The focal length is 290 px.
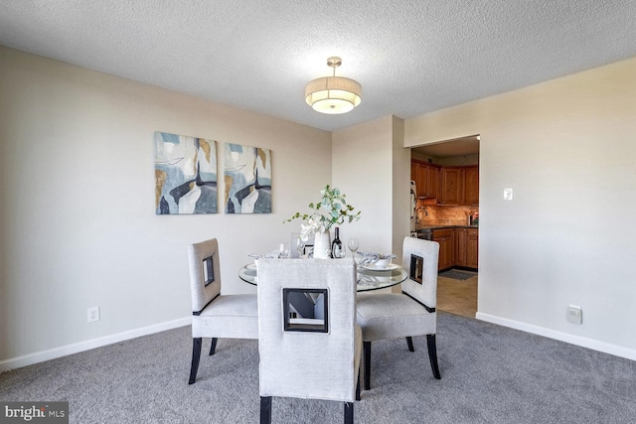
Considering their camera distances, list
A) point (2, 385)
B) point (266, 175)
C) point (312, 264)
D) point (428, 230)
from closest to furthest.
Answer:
1. point (312, 264)
2. point (2, 385)
3. point (266, 175)
4. point (428, 230)

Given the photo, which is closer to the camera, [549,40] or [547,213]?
[549,40]

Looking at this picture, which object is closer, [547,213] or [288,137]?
[547,213]

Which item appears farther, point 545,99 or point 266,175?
point 266,175

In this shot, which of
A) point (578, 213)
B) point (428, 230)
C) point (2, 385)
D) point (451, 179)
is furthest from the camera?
point (451, 179)

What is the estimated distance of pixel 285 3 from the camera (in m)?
1.75

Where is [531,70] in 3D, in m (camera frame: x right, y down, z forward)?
(1.87, -1.24, 2.58)

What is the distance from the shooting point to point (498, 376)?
211 cm

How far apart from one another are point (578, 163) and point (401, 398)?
8.35 ft

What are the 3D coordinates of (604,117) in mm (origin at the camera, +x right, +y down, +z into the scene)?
(2449, -806, 2504)

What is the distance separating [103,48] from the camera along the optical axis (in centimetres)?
224

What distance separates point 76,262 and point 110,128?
4.00 feet

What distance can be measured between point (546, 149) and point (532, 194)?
1.44 feet

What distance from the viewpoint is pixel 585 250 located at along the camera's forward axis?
8.53 ft

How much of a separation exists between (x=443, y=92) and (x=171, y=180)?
2967 millimetres

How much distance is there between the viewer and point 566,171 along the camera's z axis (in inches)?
106

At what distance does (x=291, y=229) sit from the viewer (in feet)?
13.4

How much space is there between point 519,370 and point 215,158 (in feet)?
11.1

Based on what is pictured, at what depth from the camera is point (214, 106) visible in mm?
3344

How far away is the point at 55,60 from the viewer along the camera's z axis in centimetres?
241

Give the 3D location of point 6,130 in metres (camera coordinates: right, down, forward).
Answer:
(-2.36, -0.62, 2.22)

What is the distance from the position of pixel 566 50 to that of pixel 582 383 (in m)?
2.44

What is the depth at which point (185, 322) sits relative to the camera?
3133 millimetres
